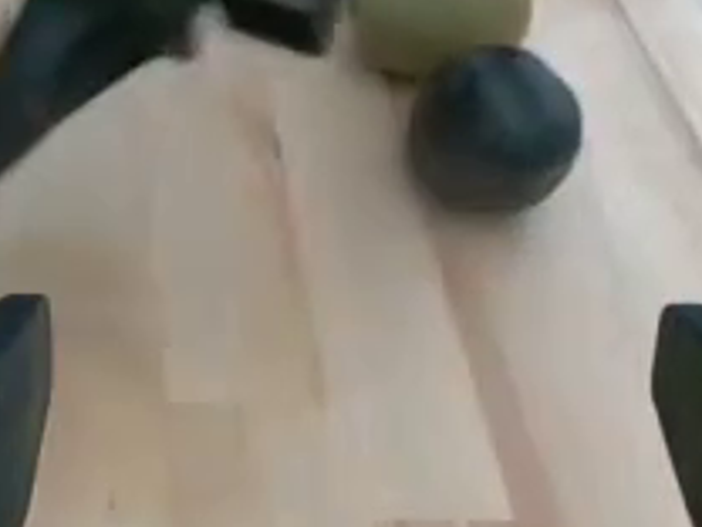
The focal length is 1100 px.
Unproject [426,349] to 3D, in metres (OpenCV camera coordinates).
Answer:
(0.022, 0.025, 0.333)

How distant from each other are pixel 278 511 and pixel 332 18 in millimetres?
124

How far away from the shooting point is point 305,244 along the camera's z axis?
346mm

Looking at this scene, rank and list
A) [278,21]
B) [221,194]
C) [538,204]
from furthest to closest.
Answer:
[538,204] > [221,194] > [278,21]

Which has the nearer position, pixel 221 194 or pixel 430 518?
pixel 430 518

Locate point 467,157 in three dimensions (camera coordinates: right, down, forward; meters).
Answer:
(0.037, -0.035, 0.355)

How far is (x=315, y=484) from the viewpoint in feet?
0.954

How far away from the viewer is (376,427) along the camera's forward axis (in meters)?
0.310

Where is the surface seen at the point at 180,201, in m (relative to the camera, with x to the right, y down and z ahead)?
(-0.054, -0.020, 0.343)

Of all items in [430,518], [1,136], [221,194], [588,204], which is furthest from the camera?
[588,204]

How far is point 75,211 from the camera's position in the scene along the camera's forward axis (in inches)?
12.83

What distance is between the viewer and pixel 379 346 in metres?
0.328

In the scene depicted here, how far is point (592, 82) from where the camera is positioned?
461mm

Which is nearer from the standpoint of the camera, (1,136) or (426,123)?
(1,136)

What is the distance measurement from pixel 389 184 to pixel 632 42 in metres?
0.177

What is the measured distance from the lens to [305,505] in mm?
286

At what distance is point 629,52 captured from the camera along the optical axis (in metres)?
0.488

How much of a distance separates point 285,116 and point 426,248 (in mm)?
71

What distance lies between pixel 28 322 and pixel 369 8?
31.4 cm

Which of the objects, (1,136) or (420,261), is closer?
(1,136)

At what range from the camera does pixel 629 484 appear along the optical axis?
1.066ft

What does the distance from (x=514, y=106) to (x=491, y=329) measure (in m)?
0.071

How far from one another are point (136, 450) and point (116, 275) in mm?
58
